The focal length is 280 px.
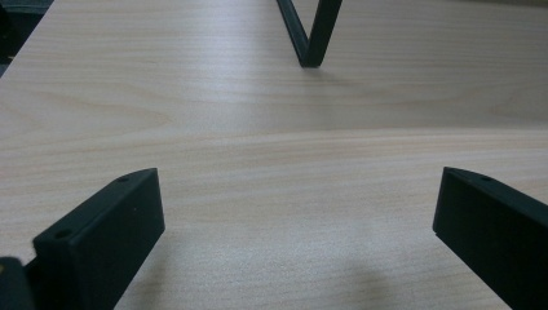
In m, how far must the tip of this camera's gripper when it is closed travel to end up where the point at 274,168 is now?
0.042

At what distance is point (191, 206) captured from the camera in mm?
133

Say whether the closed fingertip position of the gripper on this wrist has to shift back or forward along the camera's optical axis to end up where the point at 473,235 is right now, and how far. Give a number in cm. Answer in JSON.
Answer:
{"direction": "back", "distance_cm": 3.5}

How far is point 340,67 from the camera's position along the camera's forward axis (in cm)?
22.8

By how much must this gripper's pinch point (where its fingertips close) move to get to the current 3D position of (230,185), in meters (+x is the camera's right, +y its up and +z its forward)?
(-0.032, -0.009, 0.030)

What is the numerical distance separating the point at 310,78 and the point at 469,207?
0.155 m

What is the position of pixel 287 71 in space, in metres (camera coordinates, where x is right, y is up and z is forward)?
(0.012, 0.063, 0.214)

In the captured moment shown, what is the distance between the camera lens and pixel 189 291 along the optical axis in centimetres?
10.9

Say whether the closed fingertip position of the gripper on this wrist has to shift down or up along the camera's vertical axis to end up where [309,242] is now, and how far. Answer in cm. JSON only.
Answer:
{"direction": "down", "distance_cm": 3.4}

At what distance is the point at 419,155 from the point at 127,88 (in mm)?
190

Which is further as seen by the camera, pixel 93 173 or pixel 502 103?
pixel 502 103

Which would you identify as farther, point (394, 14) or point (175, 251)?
point (394, 14)

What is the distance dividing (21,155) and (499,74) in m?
0.368

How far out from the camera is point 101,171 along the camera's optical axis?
0.137 metres

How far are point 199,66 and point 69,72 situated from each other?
0.270 ft

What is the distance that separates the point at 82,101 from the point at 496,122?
0.946 feet

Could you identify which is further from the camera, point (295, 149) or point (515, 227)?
point (295, 149)

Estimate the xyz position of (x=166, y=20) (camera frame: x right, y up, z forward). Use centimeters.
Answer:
(-9.0, 11.4, 23.6)

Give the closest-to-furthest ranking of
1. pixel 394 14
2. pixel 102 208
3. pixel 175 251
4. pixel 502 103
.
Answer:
pixel 102 208 → pixel 175 251 → pixel 502 103 → pixel 394 14

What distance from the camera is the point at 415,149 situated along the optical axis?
18.0cm

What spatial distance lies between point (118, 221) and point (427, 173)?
165 millimetres

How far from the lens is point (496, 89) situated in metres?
0.243

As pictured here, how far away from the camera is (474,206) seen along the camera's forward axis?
0.077m

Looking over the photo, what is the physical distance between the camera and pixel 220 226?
128 millimetres

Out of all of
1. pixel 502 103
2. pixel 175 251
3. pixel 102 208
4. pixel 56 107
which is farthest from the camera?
pixel 502 103

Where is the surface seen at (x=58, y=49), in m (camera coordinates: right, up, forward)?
(-0.147, 0.072, 0.191)

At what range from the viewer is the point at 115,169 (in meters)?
0.139
